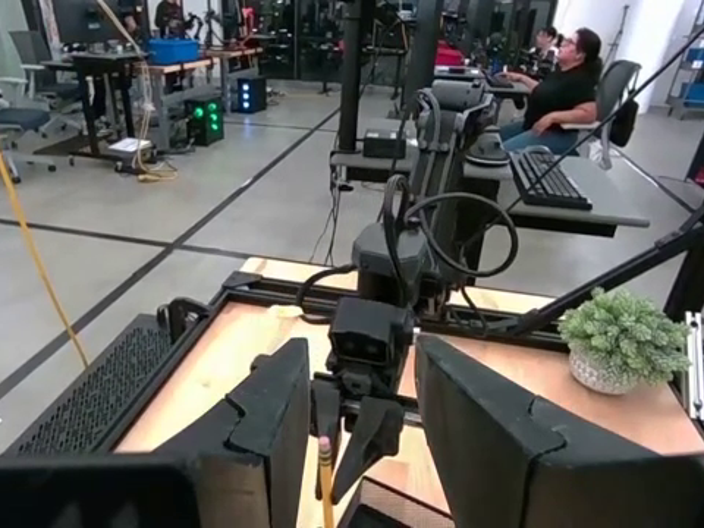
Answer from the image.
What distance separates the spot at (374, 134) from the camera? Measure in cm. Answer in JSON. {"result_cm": 123}
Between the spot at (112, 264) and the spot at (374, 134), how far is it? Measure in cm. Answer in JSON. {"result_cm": 201}
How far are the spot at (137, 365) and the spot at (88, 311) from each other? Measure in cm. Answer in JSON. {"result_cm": 138}
